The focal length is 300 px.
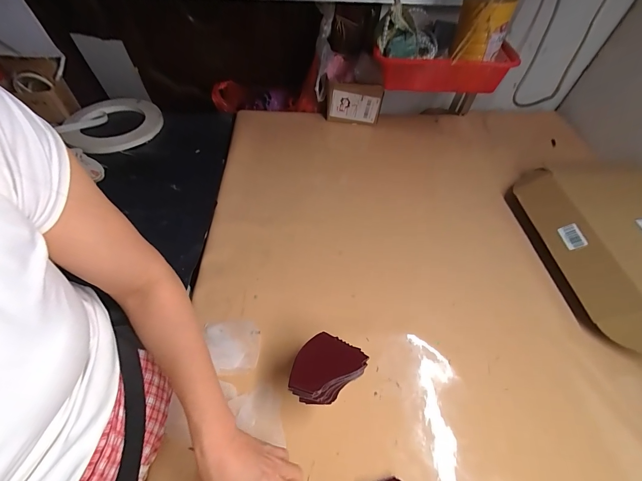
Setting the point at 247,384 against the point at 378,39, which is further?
the point at 378,39

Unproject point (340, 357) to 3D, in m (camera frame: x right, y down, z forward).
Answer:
(0.027, 0.165, 0.422)

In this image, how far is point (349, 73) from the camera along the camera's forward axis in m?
0.809

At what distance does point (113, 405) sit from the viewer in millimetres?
312

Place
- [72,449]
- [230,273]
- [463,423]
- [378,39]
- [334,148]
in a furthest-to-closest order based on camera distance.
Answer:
[334,148], [378,39], [230,273], [463,423], [72,449]

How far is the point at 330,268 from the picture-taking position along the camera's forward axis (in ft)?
2.000

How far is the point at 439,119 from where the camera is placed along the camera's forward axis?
3.033 feet

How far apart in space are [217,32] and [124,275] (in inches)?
35.03

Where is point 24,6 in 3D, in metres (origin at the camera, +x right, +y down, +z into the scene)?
(-0.670, -0.530, 0.681)

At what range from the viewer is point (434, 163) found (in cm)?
79.5

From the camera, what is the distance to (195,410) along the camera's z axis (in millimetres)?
317

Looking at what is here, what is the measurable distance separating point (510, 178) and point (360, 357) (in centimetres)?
70.6

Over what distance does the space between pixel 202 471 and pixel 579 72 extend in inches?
52.19

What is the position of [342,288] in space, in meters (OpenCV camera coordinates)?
(0.042, 0.092, 0.576)

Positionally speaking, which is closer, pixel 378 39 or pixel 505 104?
pixel 378 39

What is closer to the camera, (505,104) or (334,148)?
(334,148)

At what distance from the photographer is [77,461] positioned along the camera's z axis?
275 millimetres

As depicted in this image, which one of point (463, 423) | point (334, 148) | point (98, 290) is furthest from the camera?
point (334, 148)

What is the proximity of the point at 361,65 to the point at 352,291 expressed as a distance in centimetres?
57.3

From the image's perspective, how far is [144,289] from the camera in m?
0.339

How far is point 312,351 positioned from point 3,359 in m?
0.313

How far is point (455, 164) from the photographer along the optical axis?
828 millimetres

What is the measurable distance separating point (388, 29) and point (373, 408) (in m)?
0.777
